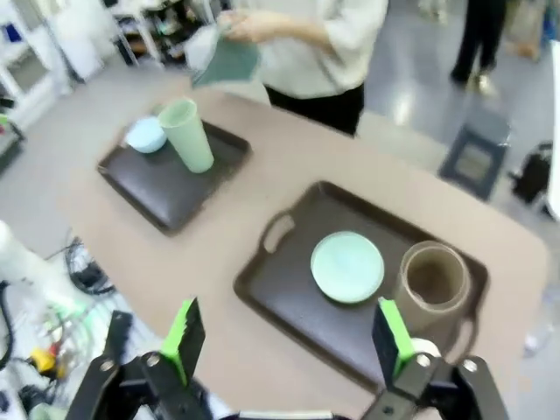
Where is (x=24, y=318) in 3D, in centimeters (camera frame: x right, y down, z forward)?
(-83.5, 32.6, 73.3)

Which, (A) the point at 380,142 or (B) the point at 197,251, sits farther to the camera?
(A) the point at 380,142

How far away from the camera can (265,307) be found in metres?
0.534

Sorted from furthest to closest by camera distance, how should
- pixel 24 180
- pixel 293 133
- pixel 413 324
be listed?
pixel 24 180, pixel 293 133, pixel 413 324

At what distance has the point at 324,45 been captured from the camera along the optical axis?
643mm

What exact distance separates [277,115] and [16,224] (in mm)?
2602

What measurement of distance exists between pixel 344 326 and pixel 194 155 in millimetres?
468

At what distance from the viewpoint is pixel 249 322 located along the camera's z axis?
526mm

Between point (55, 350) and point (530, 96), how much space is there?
2.948m

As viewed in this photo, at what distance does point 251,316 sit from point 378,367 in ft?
0.759

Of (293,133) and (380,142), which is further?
(380,142)

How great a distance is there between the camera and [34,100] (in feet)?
9.283

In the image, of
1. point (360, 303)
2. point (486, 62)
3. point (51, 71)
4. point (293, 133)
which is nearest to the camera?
point (360, 303)

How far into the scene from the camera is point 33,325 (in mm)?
699

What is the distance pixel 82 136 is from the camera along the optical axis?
2420 mm

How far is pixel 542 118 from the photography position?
1.606m

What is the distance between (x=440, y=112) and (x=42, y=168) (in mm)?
3296

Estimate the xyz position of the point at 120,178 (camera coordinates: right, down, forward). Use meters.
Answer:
(-0.434, -0.104, 0.759)

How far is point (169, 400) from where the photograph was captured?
7.2 centimetres

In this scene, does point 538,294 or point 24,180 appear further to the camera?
point 24,180

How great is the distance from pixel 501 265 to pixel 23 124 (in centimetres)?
448.9

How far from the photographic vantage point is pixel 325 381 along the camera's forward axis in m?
0.455

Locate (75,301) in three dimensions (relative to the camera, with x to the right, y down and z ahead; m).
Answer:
(-0.583, 0.235, 0.732)
